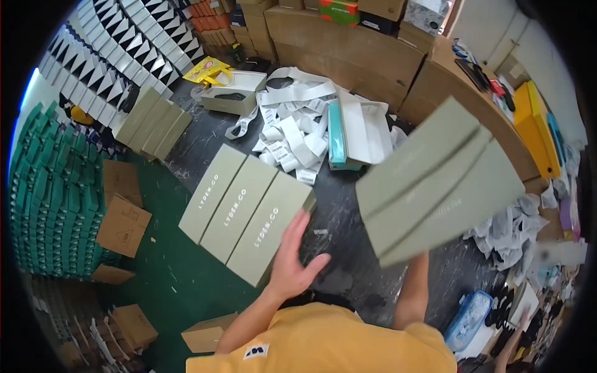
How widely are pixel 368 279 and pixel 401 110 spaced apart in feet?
2.63

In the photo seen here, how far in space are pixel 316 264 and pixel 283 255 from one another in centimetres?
6.5

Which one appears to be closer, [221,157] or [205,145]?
[221,157]

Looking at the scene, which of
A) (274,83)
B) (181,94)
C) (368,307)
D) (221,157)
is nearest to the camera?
(221,157)

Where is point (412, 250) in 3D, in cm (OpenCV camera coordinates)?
(19.9, 10.1, 29.3)

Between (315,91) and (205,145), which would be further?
(205,145)

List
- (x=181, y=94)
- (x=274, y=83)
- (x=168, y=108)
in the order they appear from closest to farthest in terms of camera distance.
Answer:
1. (x=168, y=108)
2. (x=274, y=83)
3. (x=181, y=94)

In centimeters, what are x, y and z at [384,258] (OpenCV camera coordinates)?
(16.1, 12.3, 33.0)

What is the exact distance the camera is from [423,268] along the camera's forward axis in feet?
1.32

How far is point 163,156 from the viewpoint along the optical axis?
3.076 ft

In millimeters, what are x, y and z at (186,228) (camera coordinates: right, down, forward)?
(-360, 106, 511)

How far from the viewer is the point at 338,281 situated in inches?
28.01

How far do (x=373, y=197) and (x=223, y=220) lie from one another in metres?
0.39

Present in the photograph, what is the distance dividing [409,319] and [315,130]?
31.48 inches

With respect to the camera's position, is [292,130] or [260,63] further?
[260,63]

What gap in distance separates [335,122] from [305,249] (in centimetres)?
54.1

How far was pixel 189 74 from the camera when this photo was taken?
37.09 inches

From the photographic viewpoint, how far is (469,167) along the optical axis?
20.4 cm

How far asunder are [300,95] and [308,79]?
0.16 m

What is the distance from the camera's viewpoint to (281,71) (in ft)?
2.98

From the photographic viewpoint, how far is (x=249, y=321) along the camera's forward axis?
312 mm

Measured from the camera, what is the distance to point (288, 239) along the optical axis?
1.147 feet

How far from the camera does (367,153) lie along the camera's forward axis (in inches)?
27.27
